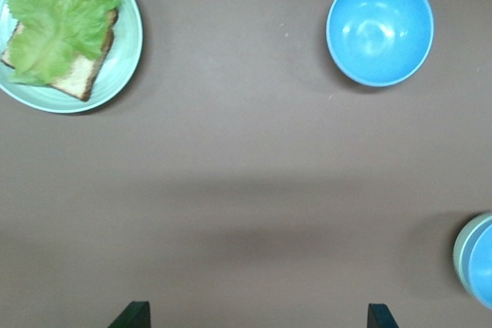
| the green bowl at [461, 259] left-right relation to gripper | Right |
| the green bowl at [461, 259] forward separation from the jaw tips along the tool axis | 34 cm |
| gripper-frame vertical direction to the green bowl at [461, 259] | Down |
